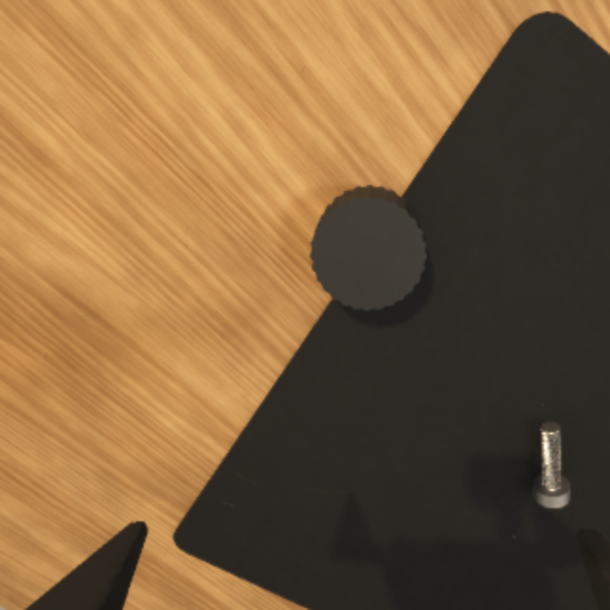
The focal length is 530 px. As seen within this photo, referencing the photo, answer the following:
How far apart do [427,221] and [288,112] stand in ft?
0.29

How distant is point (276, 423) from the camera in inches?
13.57

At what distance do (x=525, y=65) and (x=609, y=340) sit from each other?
156 mm

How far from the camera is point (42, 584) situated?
441mm

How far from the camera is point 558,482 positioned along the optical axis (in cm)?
31.4

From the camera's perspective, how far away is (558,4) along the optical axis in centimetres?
24.2

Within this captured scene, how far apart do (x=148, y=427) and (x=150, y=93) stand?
0.21m

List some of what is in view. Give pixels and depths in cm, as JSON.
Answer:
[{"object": "bolt", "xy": [550, 480], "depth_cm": 31.5}, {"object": "cap", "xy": [369, 248], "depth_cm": 26.1}]

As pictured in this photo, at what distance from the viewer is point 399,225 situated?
10.03 inches

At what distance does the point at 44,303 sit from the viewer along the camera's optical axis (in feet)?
1.10

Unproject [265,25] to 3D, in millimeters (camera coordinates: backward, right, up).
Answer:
(-263, -17, 127)

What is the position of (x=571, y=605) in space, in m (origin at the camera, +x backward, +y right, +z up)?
(-0.375, 0.210, -0.237)

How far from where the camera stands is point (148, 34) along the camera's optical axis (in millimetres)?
272

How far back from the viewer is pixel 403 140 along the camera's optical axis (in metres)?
0.27
